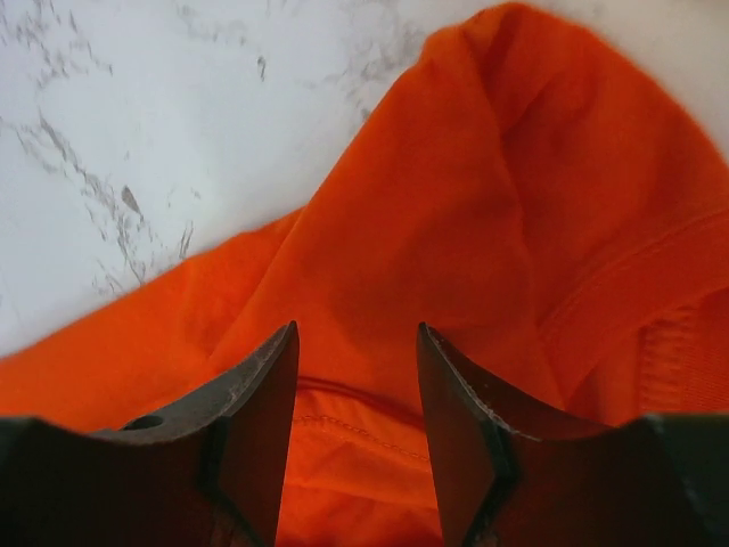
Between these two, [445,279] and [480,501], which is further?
[445,279]

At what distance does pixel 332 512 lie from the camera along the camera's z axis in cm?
18.3

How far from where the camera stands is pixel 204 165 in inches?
7.78

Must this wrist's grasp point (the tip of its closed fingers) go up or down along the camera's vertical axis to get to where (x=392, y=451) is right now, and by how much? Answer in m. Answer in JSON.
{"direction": "down", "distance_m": 0.044}

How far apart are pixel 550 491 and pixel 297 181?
0.152 metres

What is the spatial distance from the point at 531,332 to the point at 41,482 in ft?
0.445

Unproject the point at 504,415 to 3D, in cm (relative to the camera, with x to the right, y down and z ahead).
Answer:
(2.5, 2.4, 7.7)

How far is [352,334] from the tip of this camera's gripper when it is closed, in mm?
13

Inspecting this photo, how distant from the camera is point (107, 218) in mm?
222

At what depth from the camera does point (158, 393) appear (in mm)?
213

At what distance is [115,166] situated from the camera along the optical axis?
0.711ft

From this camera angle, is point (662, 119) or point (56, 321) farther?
point (56, 321)

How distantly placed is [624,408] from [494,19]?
12.5 centimetres

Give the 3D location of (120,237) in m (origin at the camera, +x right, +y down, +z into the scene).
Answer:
(-0.121, -0.018, 0.221)

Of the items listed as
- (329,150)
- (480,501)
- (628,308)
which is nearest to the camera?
(480,501)

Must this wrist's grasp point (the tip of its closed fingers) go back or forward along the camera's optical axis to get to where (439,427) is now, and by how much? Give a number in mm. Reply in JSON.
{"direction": "back", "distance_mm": 40}

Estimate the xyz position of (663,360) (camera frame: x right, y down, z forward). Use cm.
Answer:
(9.1, 2.6, 13.3)

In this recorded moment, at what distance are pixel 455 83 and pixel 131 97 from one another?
6.25 inches

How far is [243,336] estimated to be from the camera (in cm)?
17.6

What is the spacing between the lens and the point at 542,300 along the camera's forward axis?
14.6 cm

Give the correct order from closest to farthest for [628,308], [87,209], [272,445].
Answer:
1. [272,445]
2. [628,308]
3. [87,209]

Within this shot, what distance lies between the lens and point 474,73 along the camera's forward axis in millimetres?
132

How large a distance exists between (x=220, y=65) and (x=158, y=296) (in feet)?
0.350

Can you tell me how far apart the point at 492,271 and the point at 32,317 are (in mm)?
256

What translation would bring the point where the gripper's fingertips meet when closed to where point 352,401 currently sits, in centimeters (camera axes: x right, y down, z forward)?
(-0.2, 2.7, 1.9)

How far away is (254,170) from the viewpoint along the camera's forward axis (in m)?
0.188

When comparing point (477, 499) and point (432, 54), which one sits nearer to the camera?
point (477, 499)
